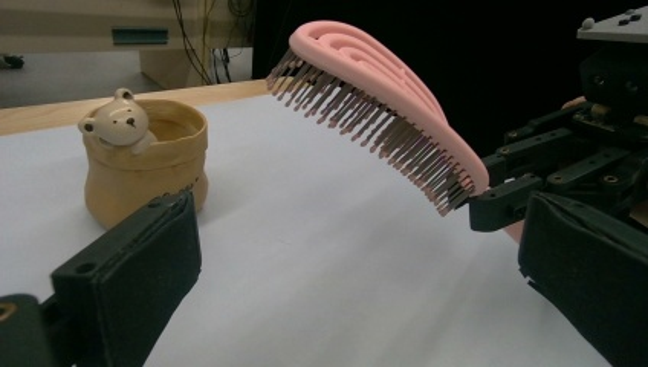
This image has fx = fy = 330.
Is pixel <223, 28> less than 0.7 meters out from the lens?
no

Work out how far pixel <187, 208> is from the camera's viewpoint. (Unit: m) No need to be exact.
0.08 meters.

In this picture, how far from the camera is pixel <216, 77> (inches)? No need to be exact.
68 inches or so.

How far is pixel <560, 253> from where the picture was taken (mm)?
It's 70 millimeters away.

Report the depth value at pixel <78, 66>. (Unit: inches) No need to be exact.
About 70 inches.

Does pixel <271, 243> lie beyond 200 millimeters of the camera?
yes

